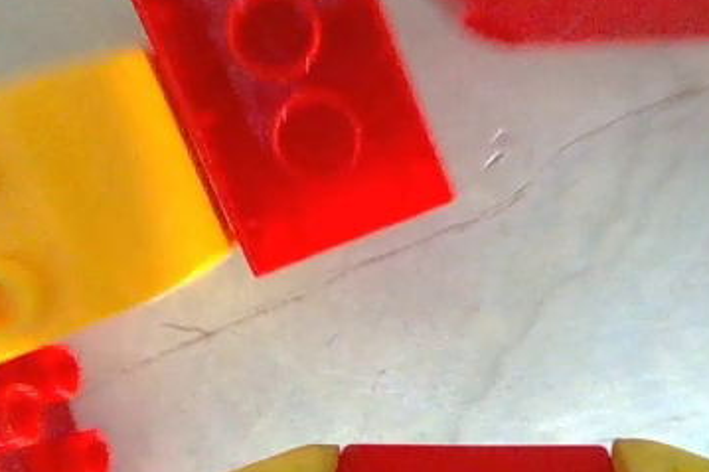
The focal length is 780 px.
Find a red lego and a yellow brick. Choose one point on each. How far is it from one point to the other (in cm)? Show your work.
Red lego: pixel (279, 68), depth ≈ 10.9 cm
Yellow brick: pixel (26, 210), depth ≈ 9.2 cm
Offset across the image ≈ 3.3 cm
Depth offset = 10.9 - 9.2 = 1.7 cm
Distance = sqrt(offset across the image^2 + depth offset^2) = sqrt(3.3^2 + 1.7^2) = 3.7 cm
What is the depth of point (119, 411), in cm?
13.7
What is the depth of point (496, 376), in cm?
14.4
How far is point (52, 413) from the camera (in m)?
0.126
